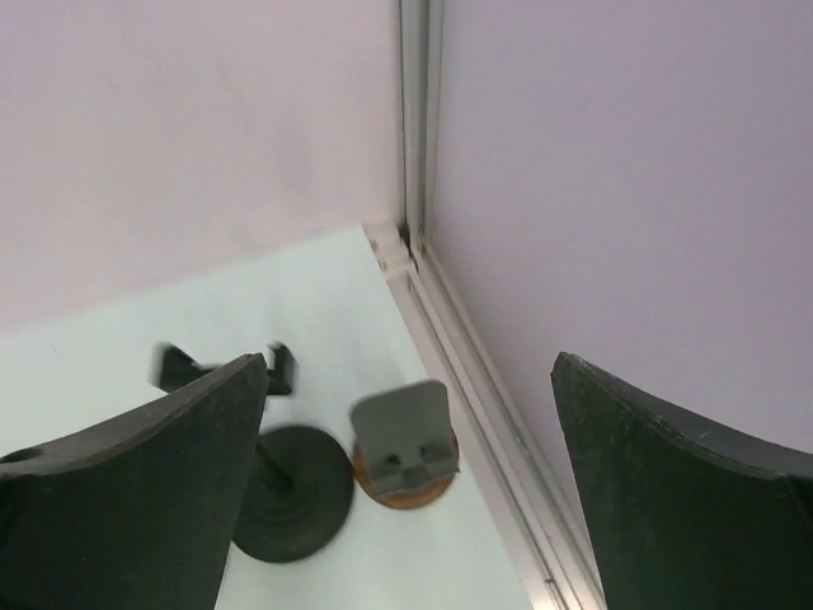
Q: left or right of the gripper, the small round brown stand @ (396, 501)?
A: It's left for the small round brown stand @ (396, 501).
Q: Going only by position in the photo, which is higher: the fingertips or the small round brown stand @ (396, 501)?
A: The fingertips are higher in the photo.
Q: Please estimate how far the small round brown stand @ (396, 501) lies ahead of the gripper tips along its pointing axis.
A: Estimated 5.4 cm.
